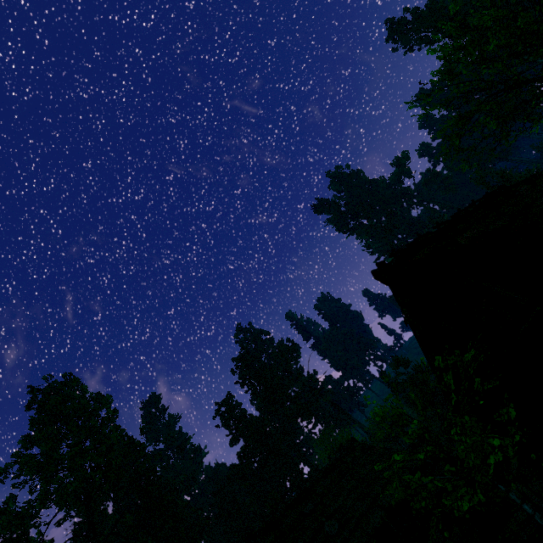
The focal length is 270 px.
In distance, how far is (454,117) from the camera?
16031mm

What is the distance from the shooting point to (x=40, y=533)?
1325 inches

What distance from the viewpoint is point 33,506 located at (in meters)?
36.7

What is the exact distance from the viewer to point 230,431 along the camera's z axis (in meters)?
59.6

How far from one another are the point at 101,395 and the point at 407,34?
105m

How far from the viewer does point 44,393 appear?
50938 mm

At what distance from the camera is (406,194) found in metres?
79.3

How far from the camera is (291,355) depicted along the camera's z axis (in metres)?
69.9

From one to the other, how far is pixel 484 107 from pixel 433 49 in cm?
751

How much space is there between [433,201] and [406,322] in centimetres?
7880

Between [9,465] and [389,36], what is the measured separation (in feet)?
370

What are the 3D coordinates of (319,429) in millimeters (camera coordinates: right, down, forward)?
(12282, 40542, 69562)

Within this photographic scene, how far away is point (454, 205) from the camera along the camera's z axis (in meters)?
71.6

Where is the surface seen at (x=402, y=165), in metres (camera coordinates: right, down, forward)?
(37.36, -30.10, 77.38)

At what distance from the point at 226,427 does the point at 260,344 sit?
956 inches

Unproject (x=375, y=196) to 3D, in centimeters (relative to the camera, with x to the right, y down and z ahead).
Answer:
(2986, -2157, 7800)

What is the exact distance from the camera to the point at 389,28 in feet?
217
